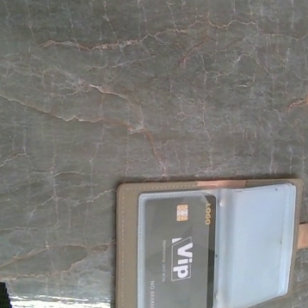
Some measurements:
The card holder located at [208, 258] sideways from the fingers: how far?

Roughly 2.4 centimetres right.

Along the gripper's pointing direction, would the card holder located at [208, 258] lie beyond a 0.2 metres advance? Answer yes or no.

No

